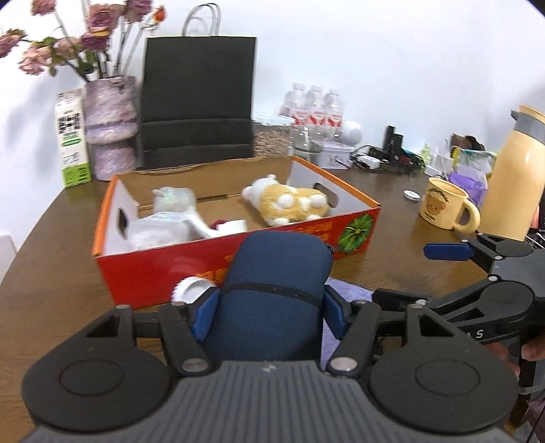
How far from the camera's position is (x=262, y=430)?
38mm

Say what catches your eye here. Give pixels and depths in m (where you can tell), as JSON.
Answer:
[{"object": "yellow thermos", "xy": [511, 177]}, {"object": "yellow plush toy", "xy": [290, 204], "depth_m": 0.346}, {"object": "red cardboard box", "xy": [153, 269], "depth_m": 0.203}, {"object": "navy blue pouch", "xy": [276, 283], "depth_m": 0.132}]

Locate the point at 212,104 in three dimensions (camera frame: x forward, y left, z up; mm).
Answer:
(506, 128, 272)

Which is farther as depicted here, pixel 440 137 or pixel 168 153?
pixel 440 137

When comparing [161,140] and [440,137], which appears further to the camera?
[440,137]

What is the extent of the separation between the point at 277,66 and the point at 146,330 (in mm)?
713

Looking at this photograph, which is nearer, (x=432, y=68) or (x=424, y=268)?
(x=424, y=268)

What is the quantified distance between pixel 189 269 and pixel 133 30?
2.039 feet

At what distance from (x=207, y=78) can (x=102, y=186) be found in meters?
0.332

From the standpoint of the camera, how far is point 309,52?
23.85 inches

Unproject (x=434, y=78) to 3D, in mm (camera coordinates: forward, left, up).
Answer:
(771, -693, 633)

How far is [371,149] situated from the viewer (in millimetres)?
803

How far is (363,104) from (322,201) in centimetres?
59.5

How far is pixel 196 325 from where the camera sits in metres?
0.101

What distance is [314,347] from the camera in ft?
0.378

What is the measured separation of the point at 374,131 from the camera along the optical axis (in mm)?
817

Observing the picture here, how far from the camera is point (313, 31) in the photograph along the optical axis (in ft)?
1.866

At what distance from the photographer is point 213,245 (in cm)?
21.8
